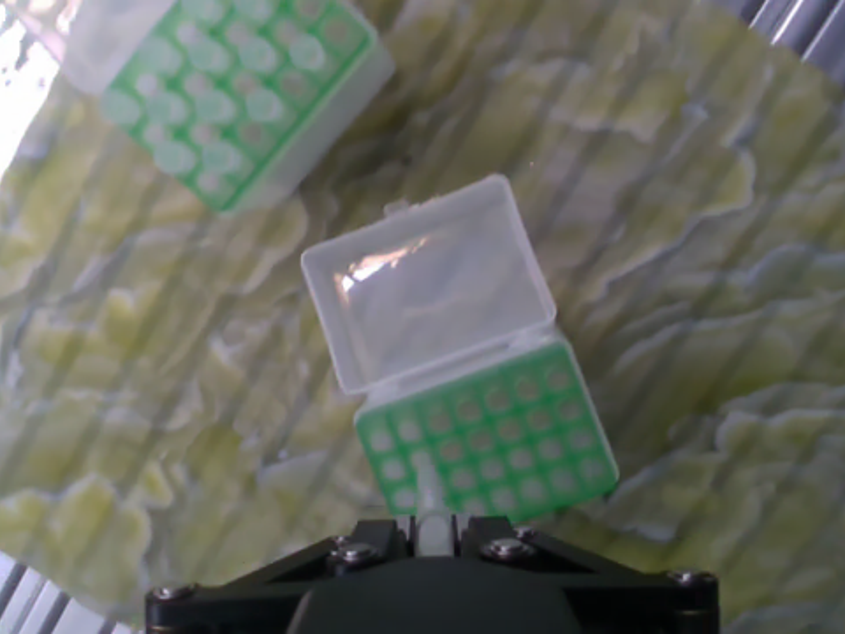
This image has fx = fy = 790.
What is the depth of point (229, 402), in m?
0.57
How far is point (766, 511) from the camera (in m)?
0.56
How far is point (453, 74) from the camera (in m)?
0.52
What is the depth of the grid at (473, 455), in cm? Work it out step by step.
Physical span ≈ 12.2 cm
Edge pixels: (382, 489), (592, 413)
Span in the image = √((592 - 382)² + (489 - 413)²) = 223 px
Depth = focal length · physical span / span in the image = 790 · 12.2 / 223 = 43.2 cm
